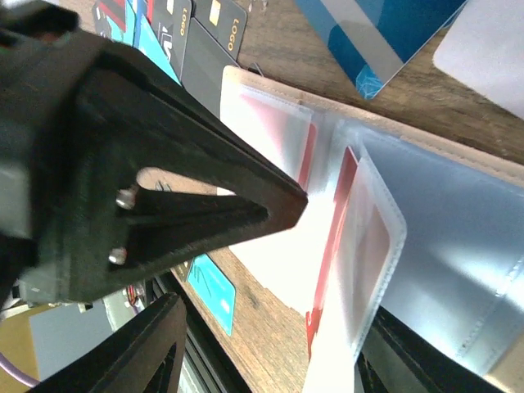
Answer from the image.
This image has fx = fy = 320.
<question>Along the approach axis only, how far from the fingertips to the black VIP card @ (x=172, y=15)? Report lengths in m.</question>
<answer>0.157 metres</answer>
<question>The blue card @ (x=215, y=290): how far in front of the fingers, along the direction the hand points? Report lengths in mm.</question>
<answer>122 millimetres</answer>
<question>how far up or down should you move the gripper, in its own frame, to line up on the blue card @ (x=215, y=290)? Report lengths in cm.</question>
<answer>Down by 10.0 centimetres</answer>
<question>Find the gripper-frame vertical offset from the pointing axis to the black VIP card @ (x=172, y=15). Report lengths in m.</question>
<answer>Up by 0.090 metres</answer>
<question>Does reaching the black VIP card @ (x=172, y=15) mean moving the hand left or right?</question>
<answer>Left</answer>
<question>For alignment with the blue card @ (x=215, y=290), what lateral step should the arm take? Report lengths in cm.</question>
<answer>Left by 3.8 centimetres</answer>
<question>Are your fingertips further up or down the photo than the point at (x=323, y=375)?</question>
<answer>Up</answer>
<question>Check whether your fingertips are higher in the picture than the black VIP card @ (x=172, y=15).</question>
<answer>No</answer>
